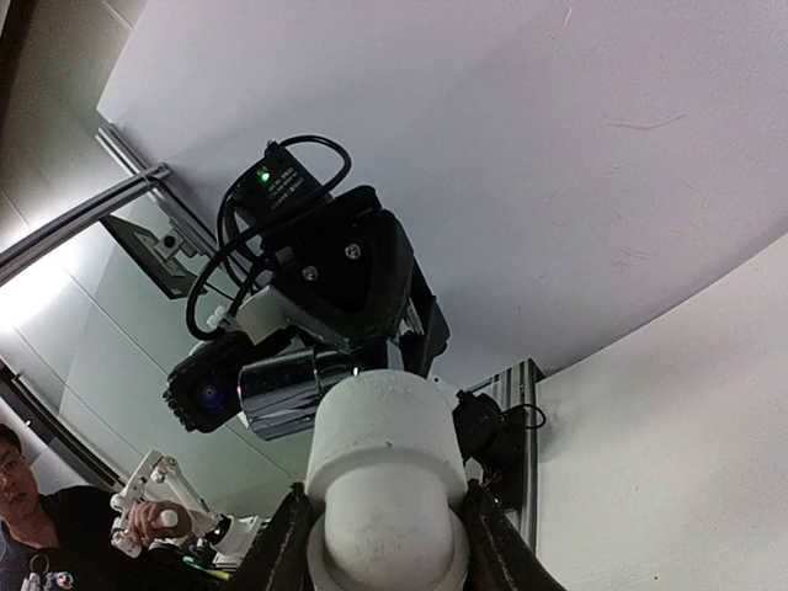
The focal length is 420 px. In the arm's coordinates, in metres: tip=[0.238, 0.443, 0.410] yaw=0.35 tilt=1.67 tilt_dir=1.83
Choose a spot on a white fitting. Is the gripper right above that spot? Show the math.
White fitting: pixel (387, 474)
Going straight down, the gripper lands at: (394, 508)
Offset right in the image ≈ 0.012 m
Offset up in the image ≈ -0.009 m, after correcting for the viewing angle (in raw pixels, the point is above the landing spot)
Image right, in the arm's axes = (cos(yaw), sin(yaw)) = (cos(0.35), sin(0.35)) = (0.939, 0.343)
Image up, in the arm's axes = (-sin(yaw), cos(yaw)) = (-0.343, 0.939)
Move = offset right · image right + offset up · image up = 0.012 · (0.939, 0.343) + (-0.009) · (-0.343, 0.939) = (0.014, -0.004) m
New position = tip + move = (0.238, 0.443) + (0.014, -0.004) = (0.252, 0.439) m
Length of the move = √(0.014² + (-0.004)²) = 0.015 m
Lined up (within 0.02 m)? 0.015 < 0.02, so yes
